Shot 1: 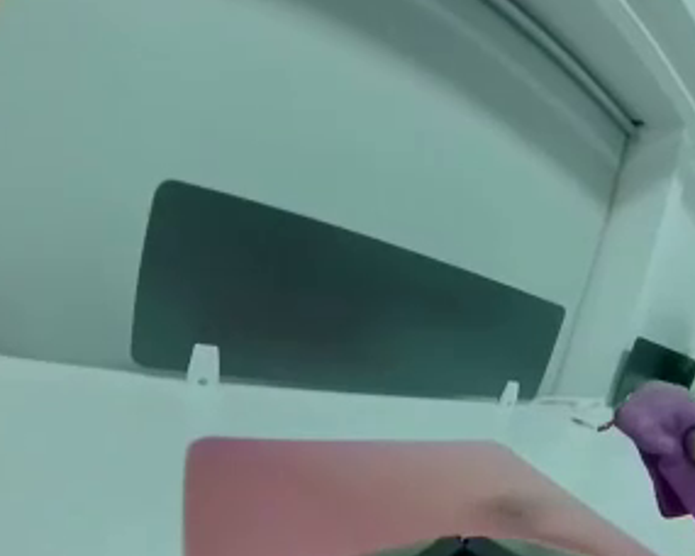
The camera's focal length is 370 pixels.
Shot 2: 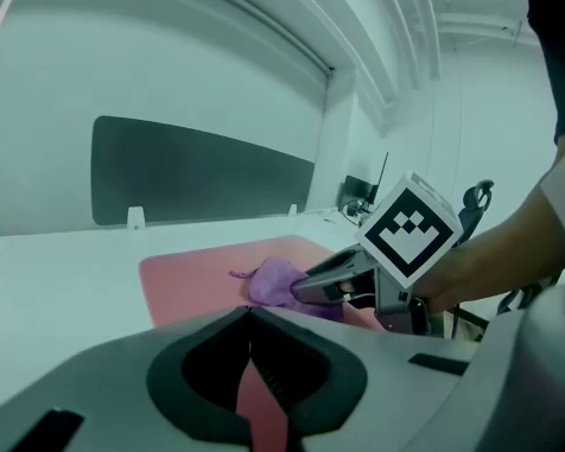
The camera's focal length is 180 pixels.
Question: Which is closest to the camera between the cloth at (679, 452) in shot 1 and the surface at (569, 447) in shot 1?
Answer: the cloth at (679, 452) in shot 1

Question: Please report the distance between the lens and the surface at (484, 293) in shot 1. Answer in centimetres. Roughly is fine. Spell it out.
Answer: sixty-five centimetres

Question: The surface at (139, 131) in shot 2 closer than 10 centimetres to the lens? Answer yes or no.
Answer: no

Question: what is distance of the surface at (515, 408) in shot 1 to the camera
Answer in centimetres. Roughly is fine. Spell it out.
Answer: seventy centimetres

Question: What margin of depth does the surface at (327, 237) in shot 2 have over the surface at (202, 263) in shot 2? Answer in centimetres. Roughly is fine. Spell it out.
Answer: thirty-two centimetres

